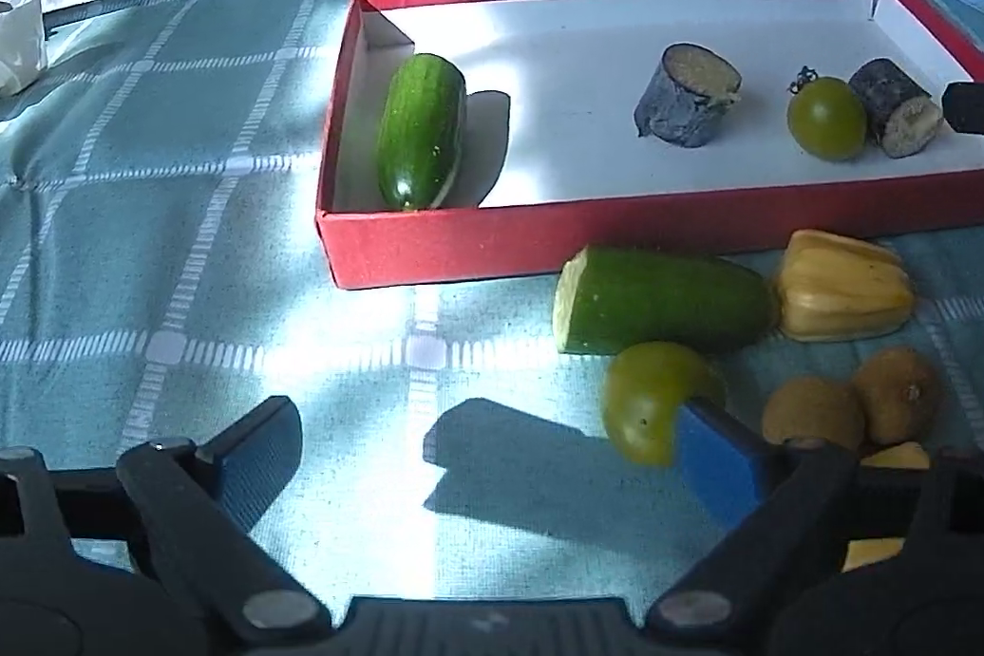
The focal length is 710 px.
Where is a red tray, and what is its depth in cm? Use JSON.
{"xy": [556, 53], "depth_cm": 35.1}
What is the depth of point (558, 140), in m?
0.297
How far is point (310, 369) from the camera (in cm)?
21.9
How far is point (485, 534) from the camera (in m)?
0.178
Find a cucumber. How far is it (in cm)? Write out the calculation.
Location: (424, 118)
Opposite edges: (379, 127), (462, 138)
Apparent size = sqrt((462 - 379)**2 + (138 - 127)**2) = 84 px
Actual size ~ 3.2 cm
Distance = focal length * actual size / apparent size = 710 * 3.2 / 84 = 27.0 cm
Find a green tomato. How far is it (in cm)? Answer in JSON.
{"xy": [824, 113], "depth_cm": 26.5}
